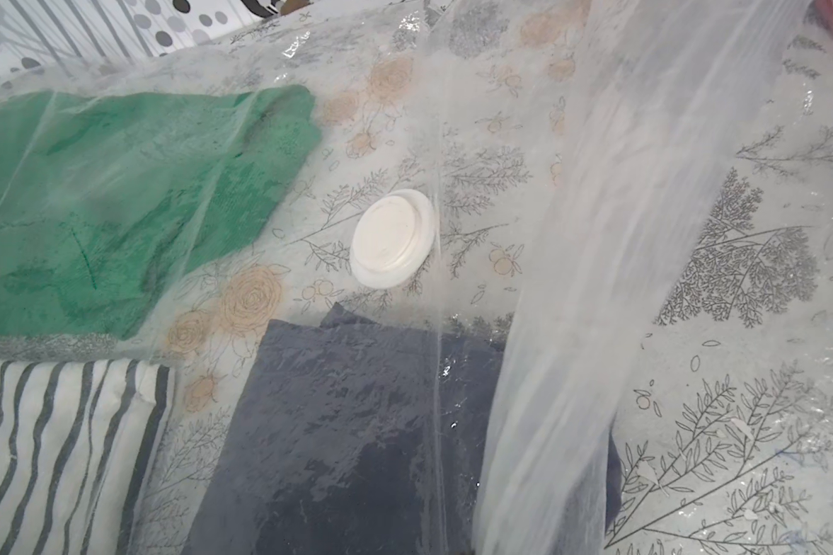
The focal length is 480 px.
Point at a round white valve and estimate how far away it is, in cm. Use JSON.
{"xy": [393, 238], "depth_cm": 28.4}
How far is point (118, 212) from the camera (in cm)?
29.7
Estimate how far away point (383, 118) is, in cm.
32.4
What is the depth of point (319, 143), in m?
0.326
